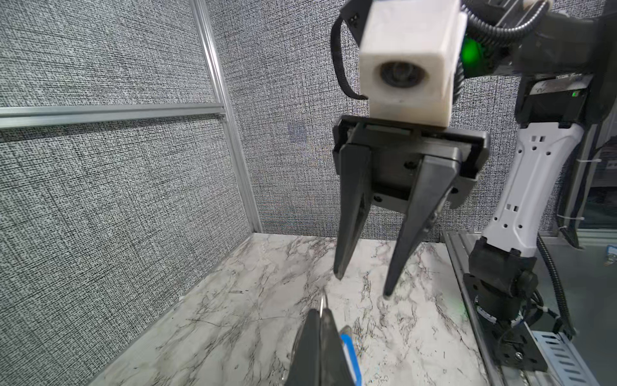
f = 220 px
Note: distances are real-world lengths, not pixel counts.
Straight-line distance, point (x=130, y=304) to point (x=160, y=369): 19.1 centimeters.
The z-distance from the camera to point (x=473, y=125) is 59.1 centimeters.
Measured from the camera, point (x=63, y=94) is 42.4 centimeters away.
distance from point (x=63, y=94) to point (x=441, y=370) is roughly 84.2 centimeters
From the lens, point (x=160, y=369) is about 42.9 centimeters away.
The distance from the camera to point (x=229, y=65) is 74.5 centimeters.
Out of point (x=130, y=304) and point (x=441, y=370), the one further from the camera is point (x=130, y=304).
